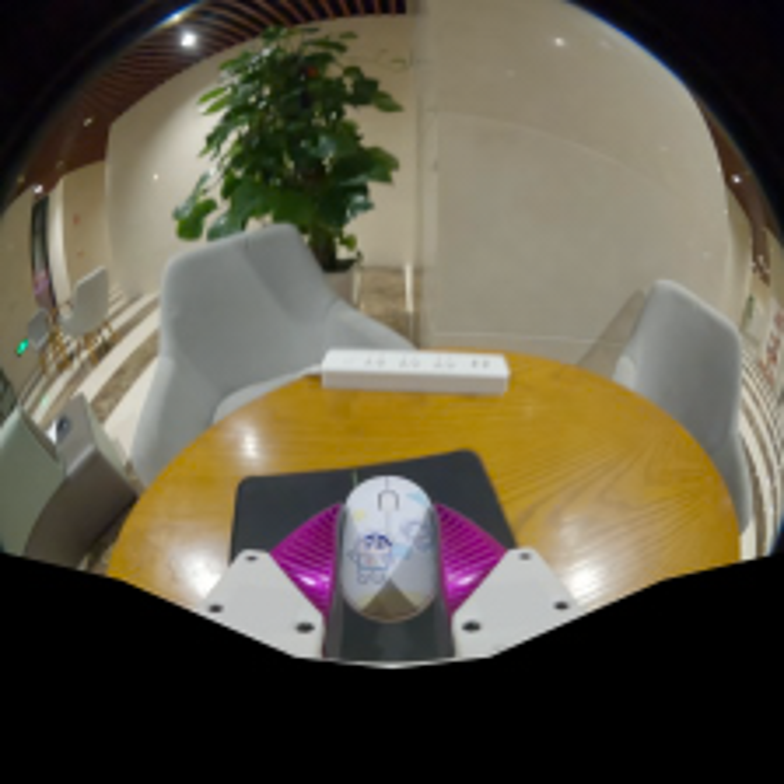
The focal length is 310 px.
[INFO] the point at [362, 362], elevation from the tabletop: 3 centimeters
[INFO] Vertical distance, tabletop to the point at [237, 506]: 0 centimeters
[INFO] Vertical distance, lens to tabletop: 24 centimeters
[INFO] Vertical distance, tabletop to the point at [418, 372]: 3 centimeters
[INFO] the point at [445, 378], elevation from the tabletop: 2 centimeters
